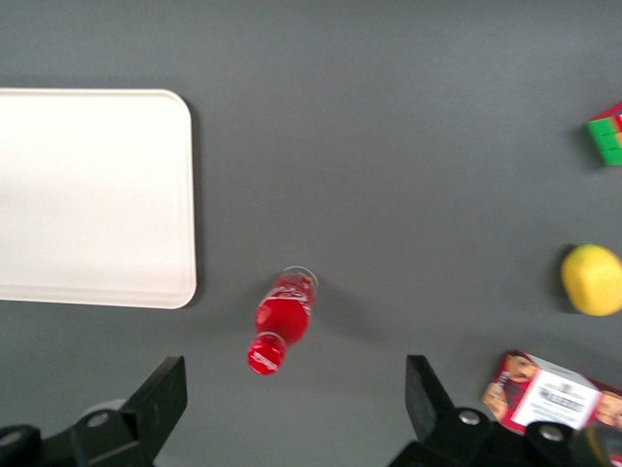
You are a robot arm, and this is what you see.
1. Say the depth of point [284, 160]. A rough figure will do. Answer in a sentence.
It's roughly 44 centimeters from the lens.
2. Estimate how far from the lens point [321, 284] is. A rough figure will do. Tell me briefly.
Estimated at 47 centimeters.
3. Point [131, 206] — depth? A rough figure will do. Tell me briefly.
About 46 centimeters.
4. Looking at this photo, what's the depth of point [556, 124]? A rough figure will do. Tell me briefly.
Close to 42 centimeters.
